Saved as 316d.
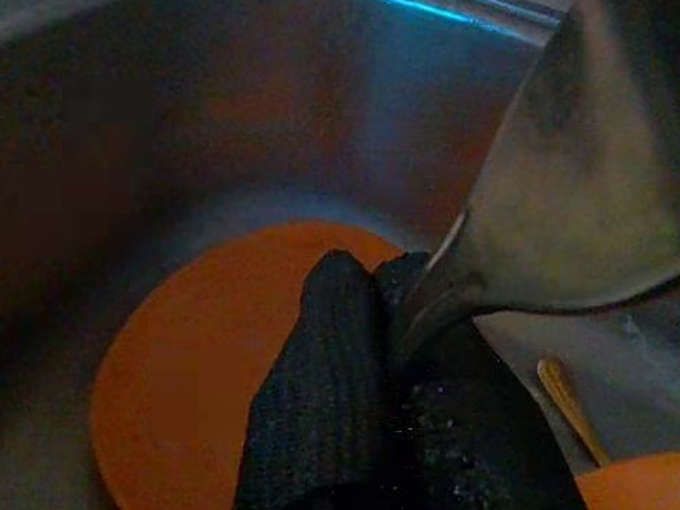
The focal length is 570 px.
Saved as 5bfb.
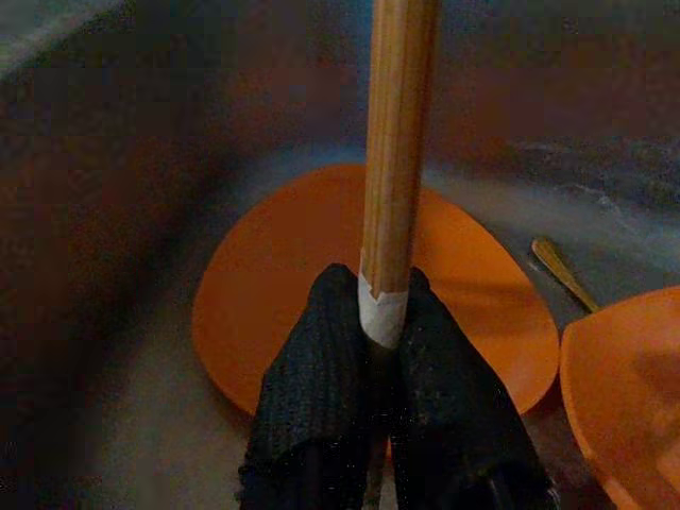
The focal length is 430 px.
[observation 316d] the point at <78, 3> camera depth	21.1 centimeters
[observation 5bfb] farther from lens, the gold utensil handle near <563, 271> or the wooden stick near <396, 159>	The gold utensil handle
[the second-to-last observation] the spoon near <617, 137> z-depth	5.9 centimeters
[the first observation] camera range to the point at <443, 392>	6.5 centimeters
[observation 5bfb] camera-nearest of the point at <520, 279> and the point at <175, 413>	The point at <175, 413>
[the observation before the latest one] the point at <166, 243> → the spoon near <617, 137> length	28.7 centimeters
